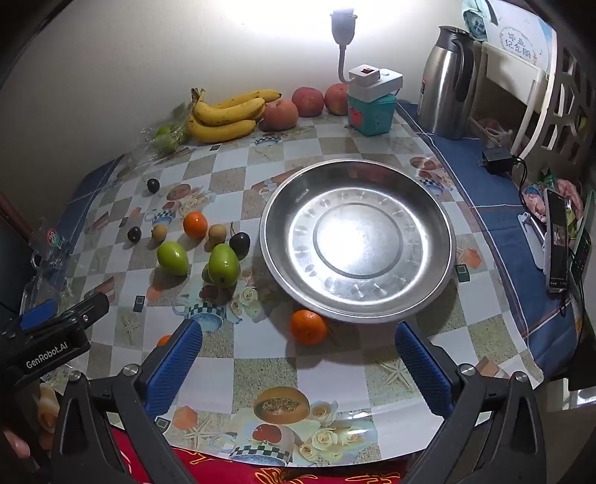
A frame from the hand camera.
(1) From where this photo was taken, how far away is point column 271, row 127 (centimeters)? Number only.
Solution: 42.1
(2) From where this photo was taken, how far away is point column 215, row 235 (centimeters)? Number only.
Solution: 28.3
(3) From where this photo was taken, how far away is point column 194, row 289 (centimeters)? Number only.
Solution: 26.5
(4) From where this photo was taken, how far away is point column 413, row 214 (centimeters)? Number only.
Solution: 28.3
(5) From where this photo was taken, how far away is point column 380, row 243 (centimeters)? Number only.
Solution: 27.1
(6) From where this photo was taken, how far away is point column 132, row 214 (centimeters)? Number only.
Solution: 36.0
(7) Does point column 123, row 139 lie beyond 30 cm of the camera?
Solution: Yes.
